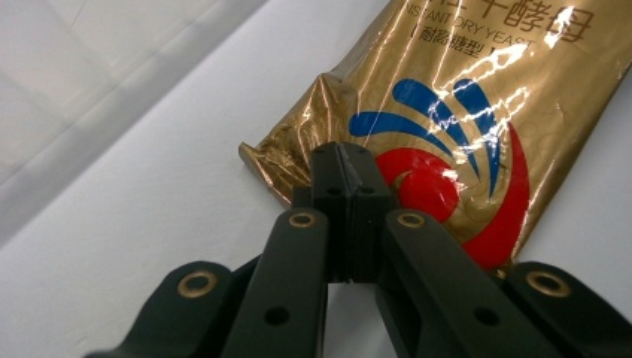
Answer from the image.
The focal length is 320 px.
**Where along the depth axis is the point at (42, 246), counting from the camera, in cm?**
It's 11.3 cm away.

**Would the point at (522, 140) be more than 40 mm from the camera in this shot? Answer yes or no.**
Yes.

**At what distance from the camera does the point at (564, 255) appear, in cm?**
Approximately 10.0 cm.

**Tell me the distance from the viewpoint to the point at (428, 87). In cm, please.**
Roughly 9.6 cm from the viewpoint.

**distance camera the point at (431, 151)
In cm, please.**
9.3 cm, roughly.

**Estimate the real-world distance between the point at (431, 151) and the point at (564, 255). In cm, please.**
They're about 5.5 cm apart.

